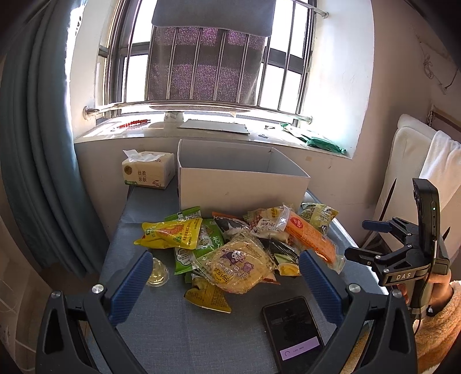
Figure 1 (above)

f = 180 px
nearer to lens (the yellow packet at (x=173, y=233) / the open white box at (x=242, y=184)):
yellow packet
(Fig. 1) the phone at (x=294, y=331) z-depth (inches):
7.3
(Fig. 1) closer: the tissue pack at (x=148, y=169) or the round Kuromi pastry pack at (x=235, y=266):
round Kuromi pastry pack
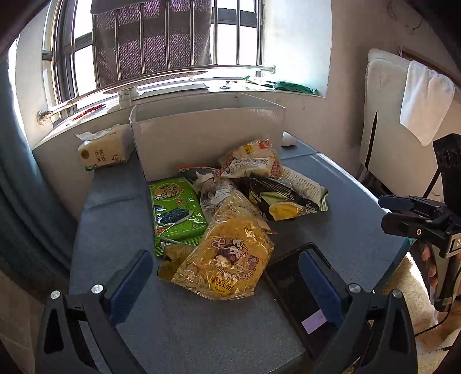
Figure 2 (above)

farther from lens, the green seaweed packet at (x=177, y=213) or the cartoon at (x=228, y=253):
green seaweed packet
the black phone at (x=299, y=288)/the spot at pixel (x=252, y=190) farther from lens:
spot at pixel (x=252, y=190)
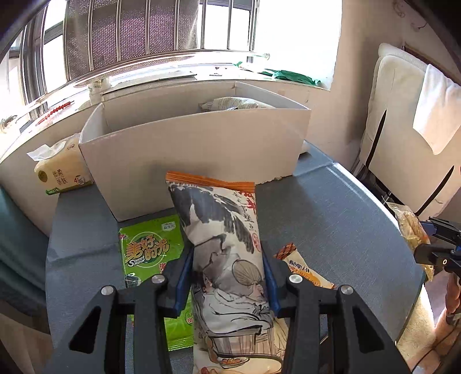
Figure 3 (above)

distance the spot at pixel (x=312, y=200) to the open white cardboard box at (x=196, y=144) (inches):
7.4
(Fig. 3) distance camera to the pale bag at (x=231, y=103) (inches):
10.6
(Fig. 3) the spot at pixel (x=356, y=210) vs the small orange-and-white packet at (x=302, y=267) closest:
small orange-and-white packet at (x=302, y=267)
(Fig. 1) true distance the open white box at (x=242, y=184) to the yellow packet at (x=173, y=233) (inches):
6.5
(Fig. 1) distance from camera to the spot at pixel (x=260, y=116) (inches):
39.9
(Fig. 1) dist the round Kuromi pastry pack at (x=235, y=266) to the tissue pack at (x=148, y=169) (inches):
13.4
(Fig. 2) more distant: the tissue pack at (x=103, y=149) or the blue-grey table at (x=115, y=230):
tissue pack
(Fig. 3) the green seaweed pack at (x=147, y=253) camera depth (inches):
6.4
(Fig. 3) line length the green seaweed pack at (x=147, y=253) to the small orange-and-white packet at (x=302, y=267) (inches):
6.2
